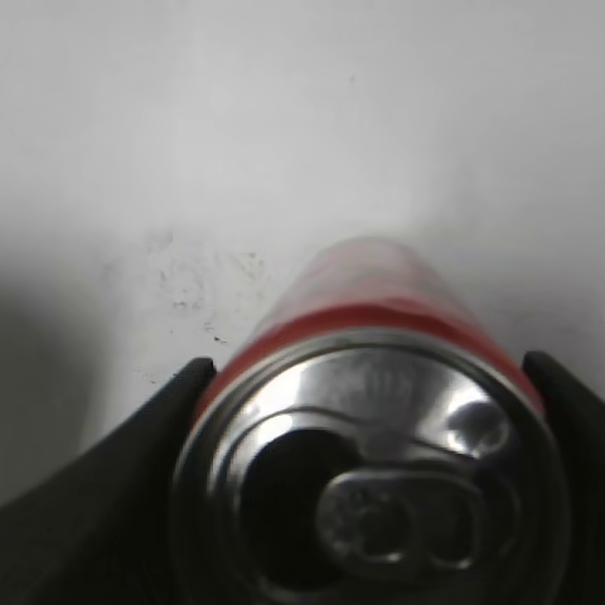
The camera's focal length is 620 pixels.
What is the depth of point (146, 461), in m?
0.082
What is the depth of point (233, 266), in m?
0.234
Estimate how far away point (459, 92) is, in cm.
22.5
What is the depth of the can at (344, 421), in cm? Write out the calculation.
Real size ≈ 4.8 cm
Endpoints: (197, 421), (543, 421)
Apparent size = 543 - 197 = 346 px
Depth = focal length * real size / apparent size = 620 * 4.8 / 346 = 8.6 cm
